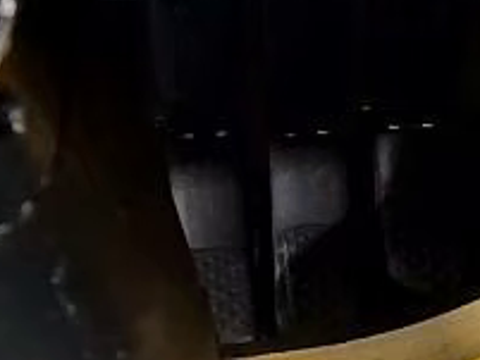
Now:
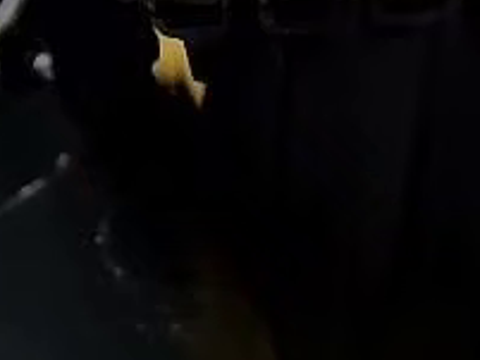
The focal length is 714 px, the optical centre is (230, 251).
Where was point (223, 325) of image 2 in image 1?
on the gripper
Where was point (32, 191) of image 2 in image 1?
on the gripper
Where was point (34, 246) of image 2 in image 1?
on the gripper
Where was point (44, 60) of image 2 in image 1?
on the gripper
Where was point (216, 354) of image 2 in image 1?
on the gripper
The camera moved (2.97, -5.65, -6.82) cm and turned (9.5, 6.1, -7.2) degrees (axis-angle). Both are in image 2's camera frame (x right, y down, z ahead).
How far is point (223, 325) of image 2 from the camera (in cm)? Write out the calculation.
In image 1: it moves with the camera, so can't triangulate
Estimated depth ≈ 6.8 cm
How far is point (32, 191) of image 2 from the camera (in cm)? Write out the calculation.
In image 1: it moves with the camera, so can't triangulate
Estimated depth ≈ 5.4 cm
